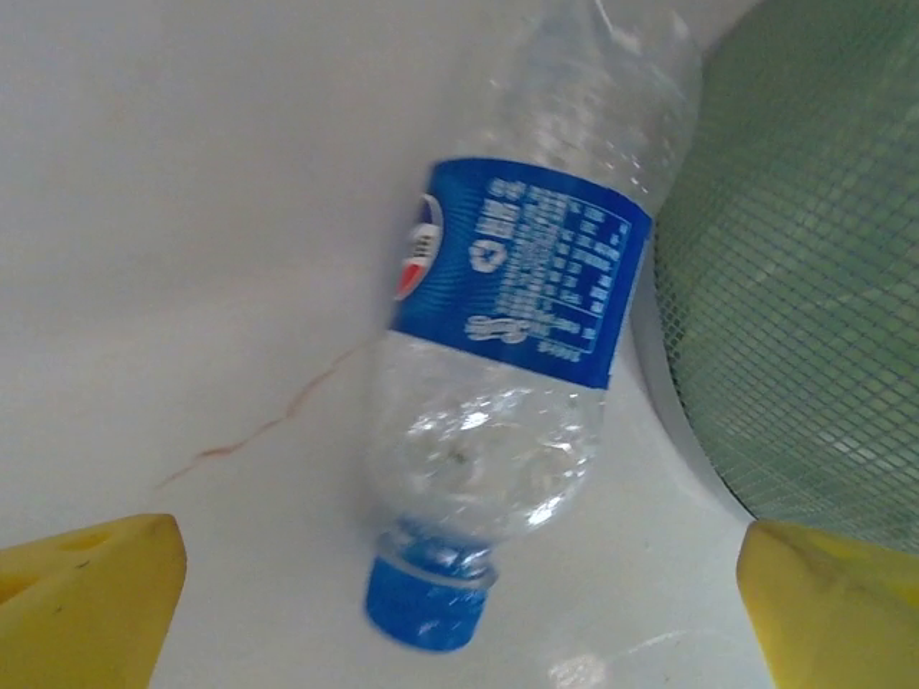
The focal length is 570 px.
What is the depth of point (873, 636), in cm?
6.6
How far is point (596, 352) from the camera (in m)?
0.124
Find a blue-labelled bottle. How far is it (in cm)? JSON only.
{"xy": [532, 233], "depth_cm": 12.0}
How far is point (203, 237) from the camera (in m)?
0.152
